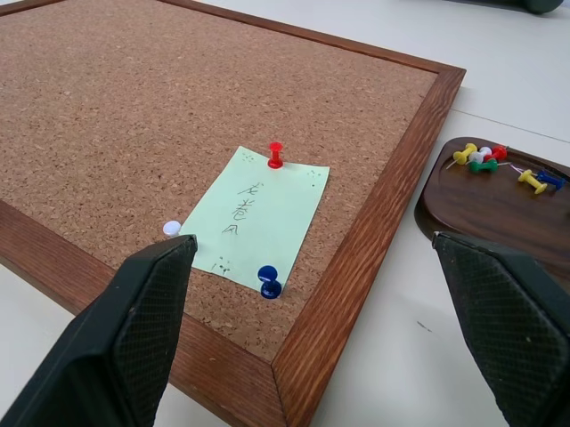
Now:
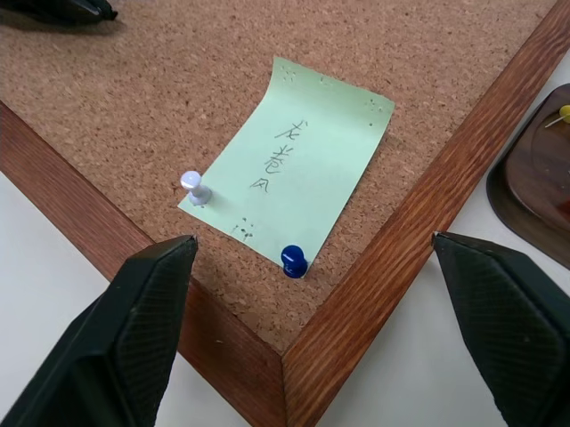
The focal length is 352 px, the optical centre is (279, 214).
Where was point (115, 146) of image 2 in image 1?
[98, 215]
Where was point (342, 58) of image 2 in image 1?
[283, 134]
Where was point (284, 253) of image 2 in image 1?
[260, 275]
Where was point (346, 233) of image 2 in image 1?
[310, 258]
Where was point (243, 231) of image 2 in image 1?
[221, 267]
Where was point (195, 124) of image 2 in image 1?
[168, 191]
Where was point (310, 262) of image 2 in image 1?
[283, 284]
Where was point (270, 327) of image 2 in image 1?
[257, 342]
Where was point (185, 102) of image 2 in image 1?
[158, 176]
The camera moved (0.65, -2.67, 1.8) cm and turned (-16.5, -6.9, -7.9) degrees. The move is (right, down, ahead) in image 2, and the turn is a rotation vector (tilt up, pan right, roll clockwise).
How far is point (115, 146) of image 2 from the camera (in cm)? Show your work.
Same point in image 1: (98, 215)
Lens distortion: small
Corrected for the turn = (98, 215) rotated by (16.5, 6.9, 7.9) degrees = (150, 91)
Disparity in y = 91 − 146 = -55 px
Pixels from centre = 91 − 214 = -123 px
Depth = (focal length × move down − pixels from centre × move ahead) ÷ disparity = (352 × (-2.67) − (-123) × 1.8) ÷ (-55) = (-939.84 − (-221.4)) ÷ (-55) = -718.44 ÷ (-55) = 13.1 cm
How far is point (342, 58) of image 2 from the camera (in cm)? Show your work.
Same point in image 1: (283, 134)
Lens distortion: small
Corrected for the turn = (283, 134) rotated by (16.5, 6.9, 7.9) degrees = (349, 20)
Disparity in y = 20 − 58 = -38 px
Pixels from centre = 20 − 214 = -194 px
Depth = (focal length × move down − pixels from centre × move ahead) ÷ disparity = (352 × (-2.67) − (-194) × 1.8) ÷ (-38) = (-939.84 − (-349.2)) ÷ (-38) = -590.64 ÷ (-38) = 15.5 cm
